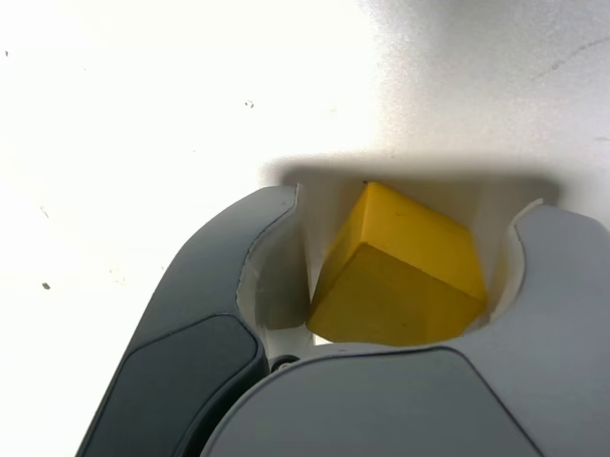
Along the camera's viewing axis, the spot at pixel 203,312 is 7.5 centimetres out.
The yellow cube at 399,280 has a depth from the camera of 10.7 centimetres.
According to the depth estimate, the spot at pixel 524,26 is 10.4 centimetres from the camera.
